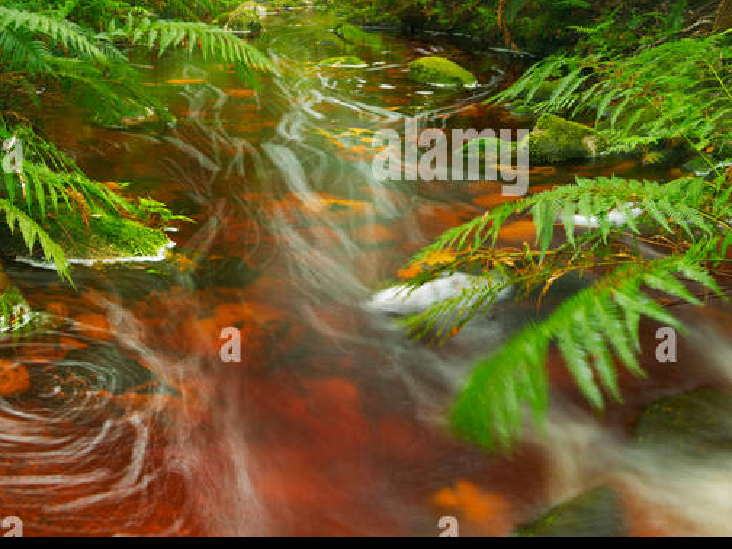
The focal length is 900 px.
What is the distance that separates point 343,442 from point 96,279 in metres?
1.19

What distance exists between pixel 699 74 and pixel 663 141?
4.96 feet

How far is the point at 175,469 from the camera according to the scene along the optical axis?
210cm

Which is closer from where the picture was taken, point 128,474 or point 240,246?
point 128,474

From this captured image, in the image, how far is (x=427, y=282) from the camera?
2968 mm

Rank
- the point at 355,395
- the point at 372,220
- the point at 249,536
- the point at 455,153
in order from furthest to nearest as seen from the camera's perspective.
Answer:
the point at 455,153
the point at 372,220
the point at 355,395
the point at 249,536

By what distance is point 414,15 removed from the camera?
9016 mm

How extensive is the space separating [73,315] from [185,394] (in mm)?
552

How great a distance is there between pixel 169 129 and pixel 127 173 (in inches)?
34.4

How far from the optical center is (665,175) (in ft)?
13.0

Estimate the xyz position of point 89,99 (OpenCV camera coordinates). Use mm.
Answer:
(-1034, -665, 3469)

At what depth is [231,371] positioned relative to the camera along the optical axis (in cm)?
252

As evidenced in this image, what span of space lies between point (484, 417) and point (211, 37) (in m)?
2.08

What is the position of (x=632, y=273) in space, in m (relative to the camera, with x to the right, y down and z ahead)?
(0.66, 0.00, 2.15)

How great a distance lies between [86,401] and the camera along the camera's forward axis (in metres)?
2.32

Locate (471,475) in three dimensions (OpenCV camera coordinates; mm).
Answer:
(242, 451, 2038)

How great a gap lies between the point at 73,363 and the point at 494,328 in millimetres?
1192

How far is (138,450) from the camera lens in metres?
2.16

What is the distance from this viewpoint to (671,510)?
76.3 inches

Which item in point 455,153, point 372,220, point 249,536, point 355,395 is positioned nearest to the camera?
point 249,536

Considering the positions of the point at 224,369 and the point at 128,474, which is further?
the point at 224,369

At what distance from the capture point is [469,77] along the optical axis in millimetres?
6541
